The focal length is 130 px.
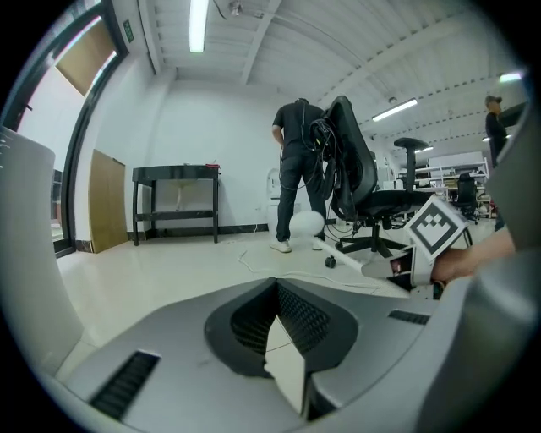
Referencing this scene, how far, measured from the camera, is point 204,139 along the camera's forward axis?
158.6 cm

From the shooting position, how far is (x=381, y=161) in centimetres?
344.4

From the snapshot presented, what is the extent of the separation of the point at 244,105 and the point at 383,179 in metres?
3.94

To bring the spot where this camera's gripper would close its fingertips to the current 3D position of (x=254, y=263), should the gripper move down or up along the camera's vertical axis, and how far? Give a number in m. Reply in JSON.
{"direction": "down", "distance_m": 0.281}

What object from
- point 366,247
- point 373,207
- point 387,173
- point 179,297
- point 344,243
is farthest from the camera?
point 387,173

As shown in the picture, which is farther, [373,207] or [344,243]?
[344,243]

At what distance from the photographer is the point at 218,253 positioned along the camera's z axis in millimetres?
1015

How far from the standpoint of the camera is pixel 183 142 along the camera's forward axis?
1.47 m

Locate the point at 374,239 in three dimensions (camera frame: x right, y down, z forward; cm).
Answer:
(66.6, 16.7, 70.3)

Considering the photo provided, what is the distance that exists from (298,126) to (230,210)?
1.37 m

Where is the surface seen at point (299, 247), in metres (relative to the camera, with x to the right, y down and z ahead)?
(0.254, 0.310, 1.166)

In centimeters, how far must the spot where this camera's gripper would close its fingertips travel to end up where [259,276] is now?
62.5

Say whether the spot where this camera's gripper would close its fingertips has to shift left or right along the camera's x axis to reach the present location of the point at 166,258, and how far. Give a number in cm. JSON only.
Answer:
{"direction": "left", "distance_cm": 85.0}

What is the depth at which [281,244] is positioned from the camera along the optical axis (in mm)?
1067

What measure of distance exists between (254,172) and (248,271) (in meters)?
1.55

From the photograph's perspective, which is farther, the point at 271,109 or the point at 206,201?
the point at 271,109

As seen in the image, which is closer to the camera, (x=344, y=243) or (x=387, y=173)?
(x=344, y=243)

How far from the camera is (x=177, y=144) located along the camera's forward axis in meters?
1.45

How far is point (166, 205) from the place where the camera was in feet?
4.80

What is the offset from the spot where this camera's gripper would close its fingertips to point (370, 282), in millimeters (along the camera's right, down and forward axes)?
(474, 284, 384)

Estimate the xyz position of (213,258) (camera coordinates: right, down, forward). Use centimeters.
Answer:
(-45.0, 33.5, 89.5)

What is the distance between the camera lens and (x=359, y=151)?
0.55m

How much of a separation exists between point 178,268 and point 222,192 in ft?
4.12

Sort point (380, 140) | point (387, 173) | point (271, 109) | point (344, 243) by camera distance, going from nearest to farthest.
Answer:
point (344, 243)
point (271, 109)
point (387, 173)
point (380, 140)

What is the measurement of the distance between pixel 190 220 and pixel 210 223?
0.910ft

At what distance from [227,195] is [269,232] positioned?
0.82 metres

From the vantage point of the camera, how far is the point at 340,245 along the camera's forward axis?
1028 mm
